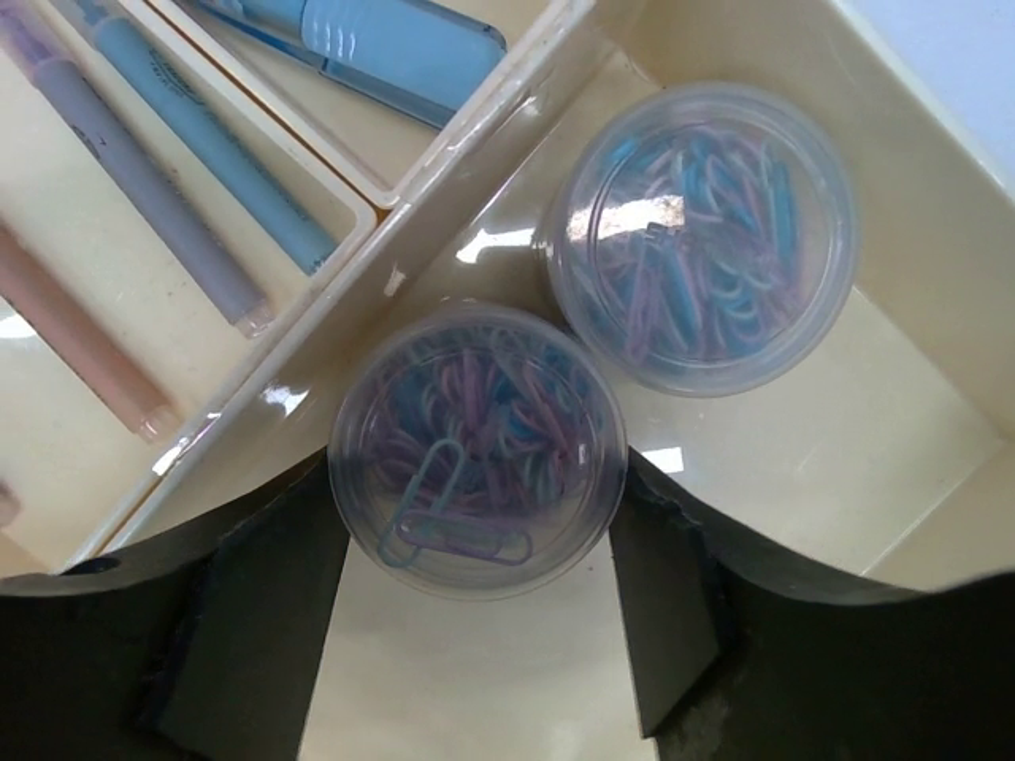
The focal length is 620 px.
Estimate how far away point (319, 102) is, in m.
0.162
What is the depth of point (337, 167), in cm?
10.0
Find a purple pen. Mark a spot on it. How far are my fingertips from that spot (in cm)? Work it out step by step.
Where the fingertips would meet: at (481, 459), depth ≈ 14.9 cm
Purple pen: at (29, 43), depth ≈ 15.5 cm
Ahead = object depth − fingertip depth = 15.5 − 14.9 = 0.6 cm
Right of the fingertips ≈ -11.4 cm
Down from the fingertips ≈ -10.4 cm
Distance = √(ahead² + right² + down²) = √(0.6² + (-11.4)² + (-10.4)²) = 15.4 cm
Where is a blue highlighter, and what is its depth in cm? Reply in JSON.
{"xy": [417, 56], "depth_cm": 14.8}
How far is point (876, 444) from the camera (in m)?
0.179
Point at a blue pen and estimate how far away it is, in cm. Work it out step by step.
Location: (227, 154)
Opposite edges: (181, 138), (210, 111)
Size in the image = √((210 − 181)² + (138 − 111)²) = 40 px
Real size ≈ 1.0 cm
Distance = focal length × real size / size in the image = 620 × 1.0 / 40 = 15.5 cm
